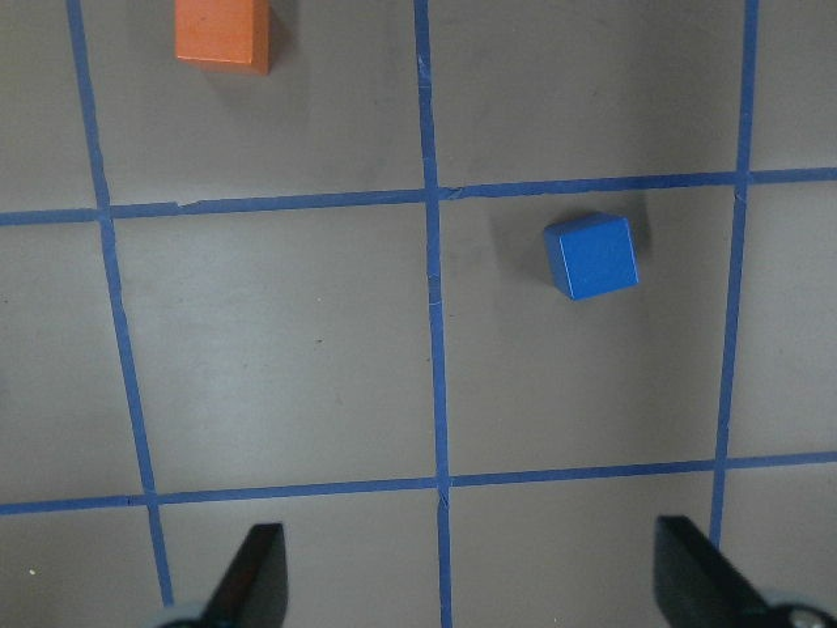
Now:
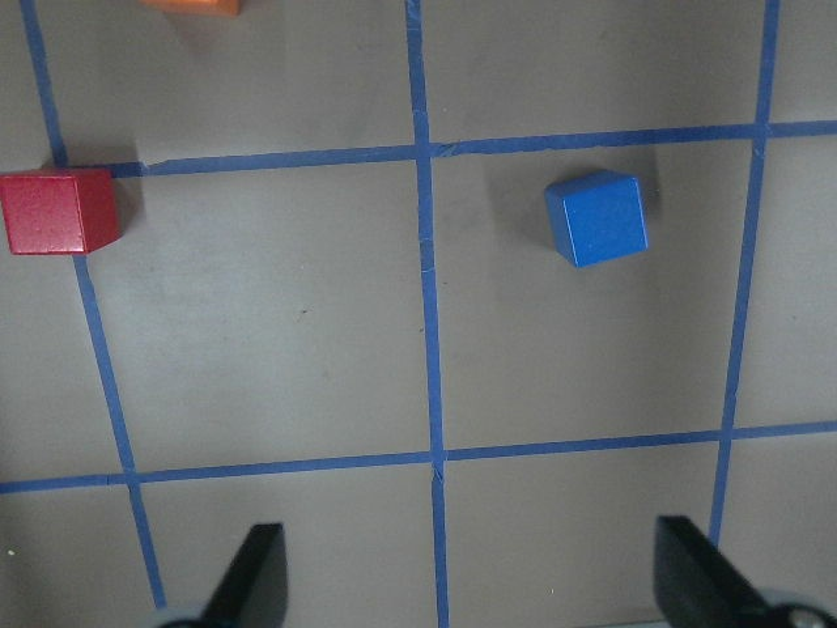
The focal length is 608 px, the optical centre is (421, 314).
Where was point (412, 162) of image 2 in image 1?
[422, 204]
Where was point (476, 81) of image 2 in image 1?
[480, 133]
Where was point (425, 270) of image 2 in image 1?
[433, 303]
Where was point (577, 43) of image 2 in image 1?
[571, 99]
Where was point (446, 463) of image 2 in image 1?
[451, 489]
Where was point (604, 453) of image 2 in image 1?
[604, 481]
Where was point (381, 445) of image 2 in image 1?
[389, 470]
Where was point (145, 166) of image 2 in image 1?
[179, 206]
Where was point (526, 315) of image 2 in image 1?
[527, 347]
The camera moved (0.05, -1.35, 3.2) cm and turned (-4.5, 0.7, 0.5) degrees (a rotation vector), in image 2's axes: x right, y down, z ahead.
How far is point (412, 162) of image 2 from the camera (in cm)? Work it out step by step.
In image 1: (422, 204)
Lens distortion: small
With the camera's turn undone = (422, 204) rotated by (4.5, -0.7, -0.5) degrees = (413, 154)
Parallax in y = 154 - 162 = -8 px, too small to triangulate
Depth by eye ≈ 42.1 cm
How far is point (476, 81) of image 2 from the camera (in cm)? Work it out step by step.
In image 1: (480, 133)
Lens distortion: small
With the camera's turn undone = (480, 133) rotated by (4.5, -0.7, -0.5) degrees = (472, 79)
Parallax in x = 472 - 476 = -4 px, too small to triangulate
Depth by eye ≈ 40.7 cm
